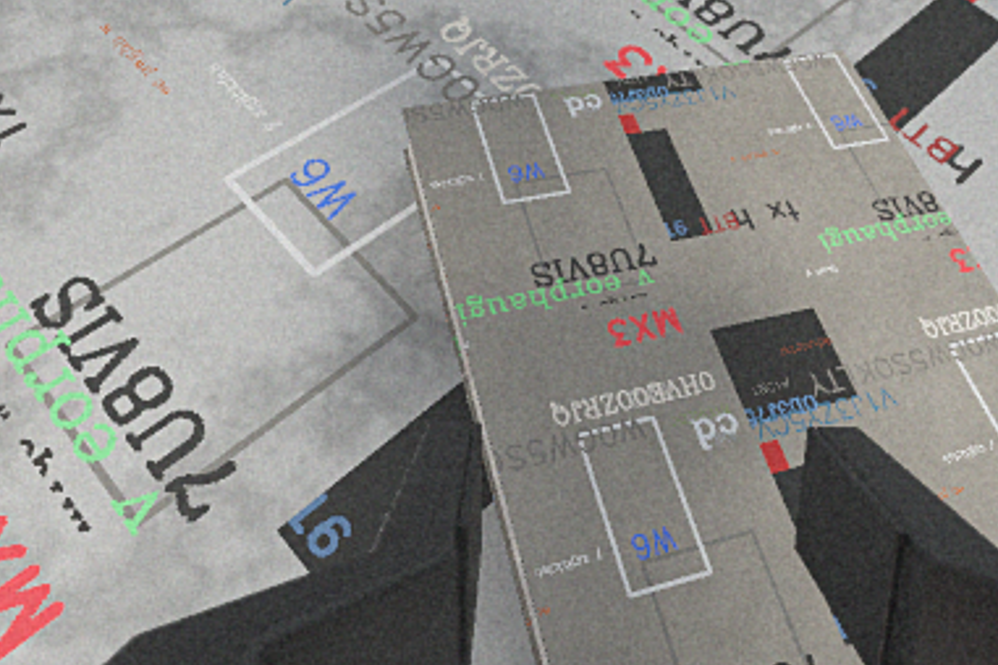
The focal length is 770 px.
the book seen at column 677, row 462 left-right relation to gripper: right
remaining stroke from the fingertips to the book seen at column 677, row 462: 89 millimeters
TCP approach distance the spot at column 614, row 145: 158 millimeters
